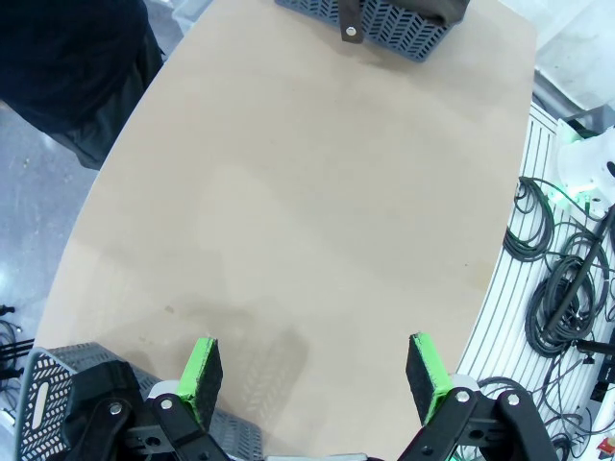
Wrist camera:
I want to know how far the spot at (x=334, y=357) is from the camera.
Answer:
44.4cm
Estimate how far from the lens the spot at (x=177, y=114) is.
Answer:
46.3cm
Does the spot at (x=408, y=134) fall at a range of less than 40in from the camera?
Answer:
yes
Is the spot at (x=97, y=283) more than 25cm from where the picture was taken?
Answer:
yes
